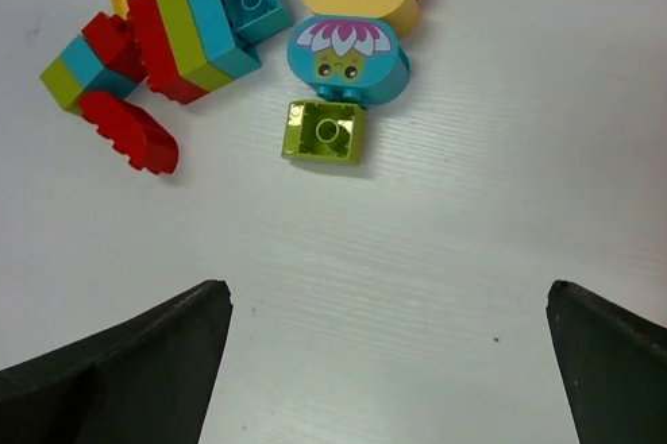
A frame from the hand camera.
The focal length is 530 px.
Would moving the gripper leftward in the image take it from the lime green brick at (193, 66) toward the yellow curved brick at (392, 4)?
no
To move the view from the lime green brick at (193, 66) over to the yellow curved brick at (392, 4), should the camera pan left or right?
right
